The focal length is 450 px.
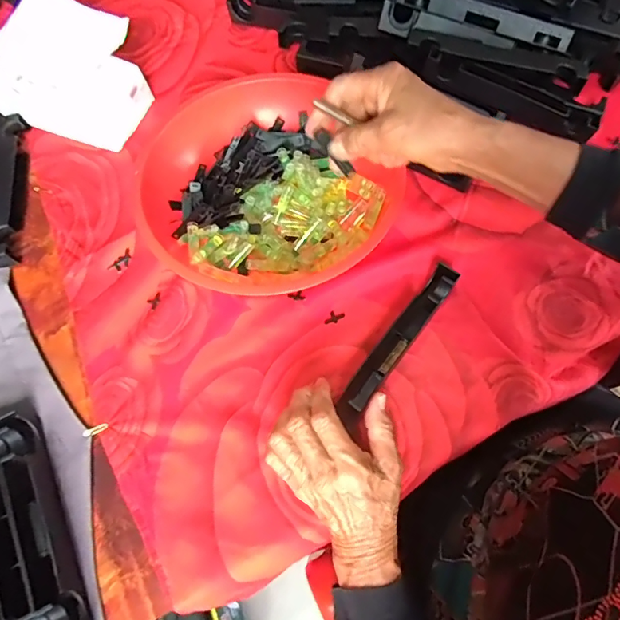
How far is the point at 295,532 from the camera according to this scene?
37.6cm

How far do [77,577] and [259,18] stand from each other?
2.190ft

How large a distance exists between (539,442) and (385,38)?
0.472m

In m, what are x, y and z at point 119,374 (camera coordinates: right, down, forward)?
(-0.180, 0.062, 0.442)

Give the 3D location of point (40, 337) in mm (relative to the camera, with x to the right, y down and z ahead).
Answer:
(-269, 28, 472)

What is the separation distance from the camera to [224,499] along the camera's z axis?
38.8 cm

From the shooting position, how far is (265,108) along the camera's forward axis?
0.499m

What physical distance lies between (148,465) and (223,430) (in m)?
0.071

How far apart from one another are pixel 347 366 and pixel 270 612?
689 millimetres

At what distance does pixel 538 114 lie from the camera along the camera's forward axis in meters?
0.479

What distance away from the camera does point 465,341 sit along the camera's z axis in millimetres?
426

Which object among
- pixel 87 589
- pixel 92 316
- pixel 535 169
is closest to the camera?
pixel 535 169

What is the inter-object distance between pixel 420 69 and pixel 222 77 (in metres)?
0.251

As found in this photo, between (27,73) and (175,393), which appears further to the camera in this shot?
(27,73)

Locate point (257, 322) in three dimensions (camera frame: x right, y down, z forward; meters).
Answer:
(-0.051, 0.013, 0.453)

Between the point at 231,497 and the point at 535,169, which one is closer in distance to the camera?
the point at 535,169

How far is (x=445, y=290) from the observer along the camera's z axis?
1.400 feet

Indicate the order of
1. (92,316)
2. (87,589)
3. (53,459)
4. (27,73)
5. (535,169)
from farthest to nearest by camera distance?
(27,73) → (92,316) → (53,459) → (87,589) → (535,169)

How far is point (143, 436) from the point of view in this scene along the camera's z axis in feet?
1.376

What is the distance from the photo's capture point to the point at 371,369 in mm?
415

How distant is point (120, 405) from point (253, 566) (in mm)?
187

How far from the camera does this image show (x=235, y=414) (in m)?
0.421

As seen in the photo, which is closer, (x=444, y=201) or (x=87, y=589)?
(x=87, y=589)
